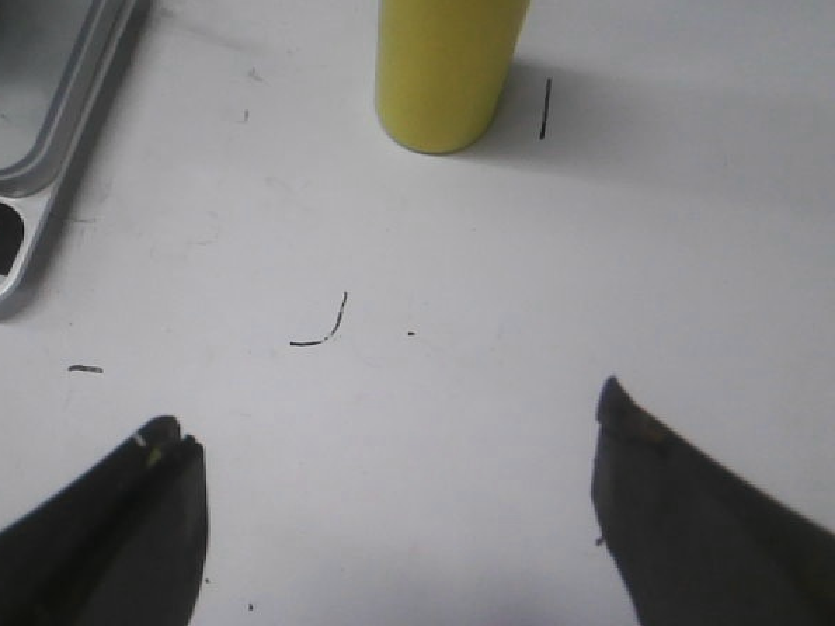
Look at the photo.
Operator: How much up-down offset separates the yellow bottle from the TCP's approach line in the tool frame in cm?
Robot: Up 7.3 centimetres.
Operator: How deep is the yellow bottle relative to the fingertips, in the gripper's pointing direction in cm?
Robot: 17.5 centimetres.
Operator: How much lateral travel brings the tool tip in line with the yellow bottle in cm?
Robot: Right 2.2 centimetres.
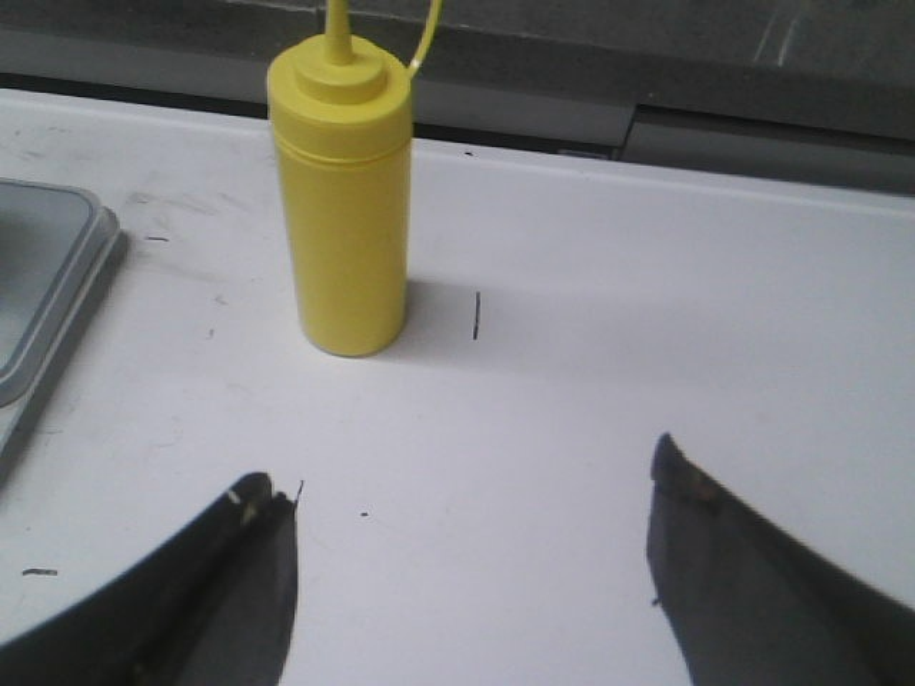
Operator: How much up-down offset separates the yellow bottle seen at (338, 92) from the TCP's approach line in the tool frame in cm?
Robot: Up 5.9 centimetres.
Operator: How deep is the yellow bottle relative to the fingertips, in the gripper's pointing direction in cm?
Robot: 19.7 centimetres.
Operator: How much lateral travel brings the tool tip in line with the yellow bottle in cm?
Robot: Left 5.0 centimetres.
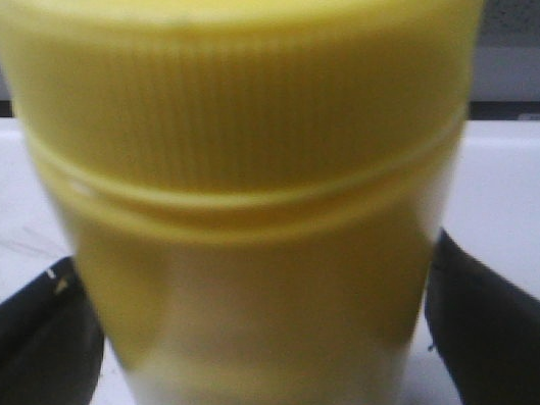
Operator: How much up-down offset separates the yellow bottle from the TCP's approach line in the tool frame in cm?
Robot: Up 4.4 centimetres.
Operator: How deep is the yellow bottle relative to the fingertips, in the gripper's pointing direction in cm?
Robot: 1.5 centimetres.
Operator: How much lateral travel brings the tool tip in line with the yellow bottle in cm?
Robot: Left 0.6 centimetres.
